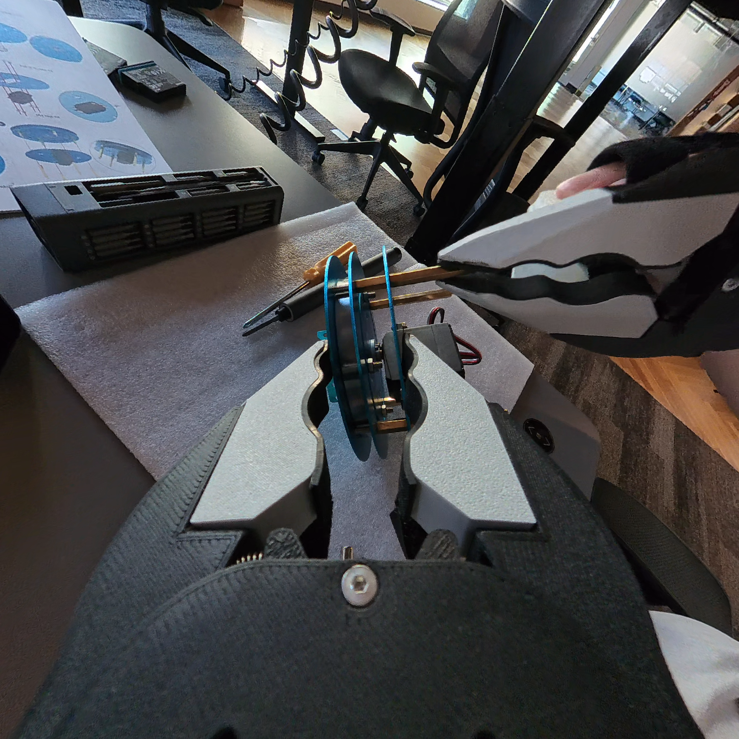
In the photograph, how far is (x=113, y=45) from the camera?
0.361 m

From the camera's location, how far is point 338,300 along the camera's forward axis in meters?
0.139

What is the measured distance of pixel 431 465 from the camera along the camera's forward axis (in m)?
0.075

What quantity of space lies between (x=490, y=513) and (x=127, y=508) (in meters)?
0.177

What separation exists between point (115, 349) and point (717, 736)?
42.5 cm

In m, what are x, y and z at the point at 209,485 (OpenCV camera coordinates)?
(-0.036, 0.026, 0.070)

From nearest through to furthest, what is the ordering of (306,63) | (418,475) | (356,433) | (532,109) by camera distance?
(418,475) → (356,433) → (532,109) → (306,63)

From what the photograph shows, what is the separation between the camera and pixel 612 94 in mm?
1122

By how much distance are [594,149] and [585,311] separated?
5.931 m

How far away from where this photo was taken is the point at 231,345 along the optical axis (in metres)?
0.219

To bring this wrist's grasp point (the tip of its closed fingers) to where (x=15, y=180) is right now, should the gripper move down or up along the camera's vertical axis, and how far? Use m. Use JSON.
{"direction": "up", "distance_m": 0.121}

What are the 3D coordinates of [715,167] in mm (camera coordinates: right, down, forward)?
(113, -66, 101)

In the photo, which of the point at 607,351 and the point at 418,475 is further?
the point at 607,351

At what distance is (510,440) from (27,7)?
0.576 metres

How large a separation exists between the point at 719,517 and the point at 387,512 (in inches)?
87.09

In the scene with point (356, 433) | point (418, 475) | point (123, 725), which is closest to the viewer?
point (123, 725)

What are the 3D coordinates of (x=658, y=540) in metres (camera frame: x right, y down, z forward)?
(0.380, 0.224, 0.407)

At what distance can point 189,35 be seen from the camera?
1.900 metres

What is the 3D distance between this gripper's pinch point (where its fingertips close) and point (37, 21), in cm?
48.3

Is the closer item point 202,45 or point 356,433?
point 356,433

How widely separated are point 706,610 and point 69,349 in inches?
27.20

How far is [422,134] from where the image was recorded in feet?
4.880

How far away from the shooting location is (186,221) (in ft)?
0.768

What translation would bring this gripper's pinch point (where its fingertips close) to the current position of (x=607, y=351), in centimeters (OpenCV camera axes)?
(12.4, 0.5, 0.8)

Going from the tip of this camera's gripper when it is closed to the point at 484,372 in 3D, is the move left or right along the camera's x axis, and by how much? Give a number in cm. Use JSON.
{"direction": "right", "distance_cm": 11.3}

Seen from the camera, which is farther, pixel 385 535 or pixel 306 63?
pixel 306 63

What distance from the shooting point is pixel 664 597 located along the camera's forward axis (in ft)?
1.246
